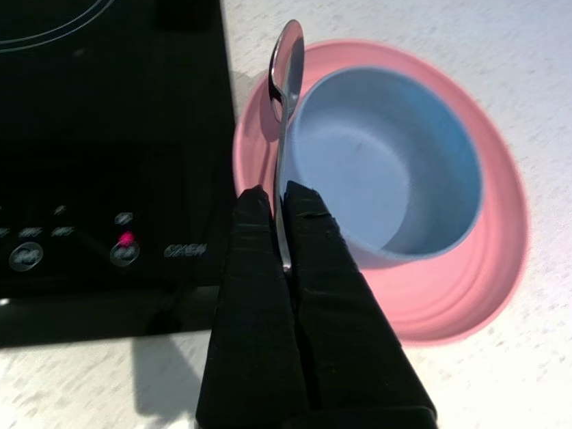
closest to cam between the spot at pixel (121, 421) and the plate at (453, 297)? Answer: the spot at pixel (121, 421)
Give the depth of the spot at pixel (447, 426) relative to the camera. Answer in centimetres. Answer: 25.6 cm
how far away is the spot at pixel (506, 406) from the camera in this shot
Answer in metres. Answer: 0.274 m
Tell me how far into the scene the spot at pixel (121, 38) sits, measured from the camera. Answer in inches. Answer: 10.4 in
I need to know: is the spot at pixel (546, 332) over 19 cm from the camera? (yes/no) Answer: yes
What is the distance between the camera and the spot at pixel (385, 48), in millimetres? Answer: 297 mm
